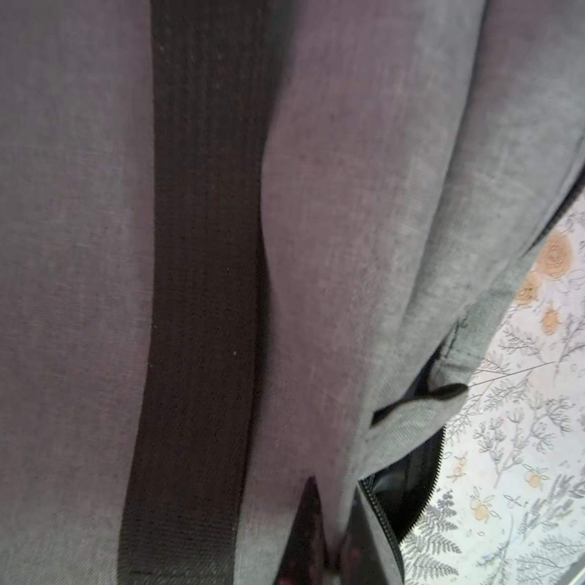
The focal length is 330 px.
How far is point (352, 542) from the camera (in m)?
0.07
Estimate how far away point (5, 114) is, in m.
0.09
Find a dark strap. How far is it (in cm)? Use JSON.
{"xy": [210, 64], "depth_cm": 8.4}
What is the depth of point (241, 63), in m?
0.08
